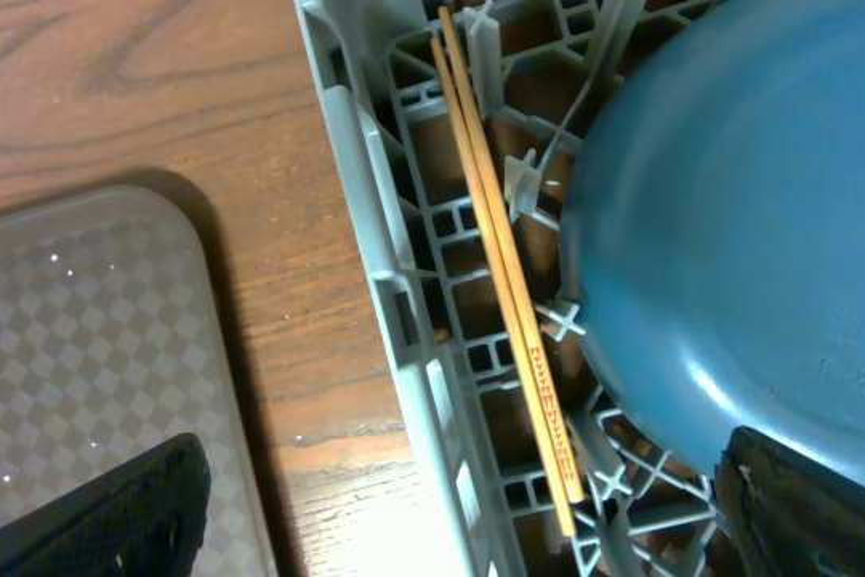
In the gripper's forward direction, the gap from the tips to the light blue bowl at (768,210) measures 81 mm.
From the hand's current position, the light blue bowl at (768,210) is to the right.
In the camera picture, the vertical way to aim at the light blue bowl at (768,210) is up.
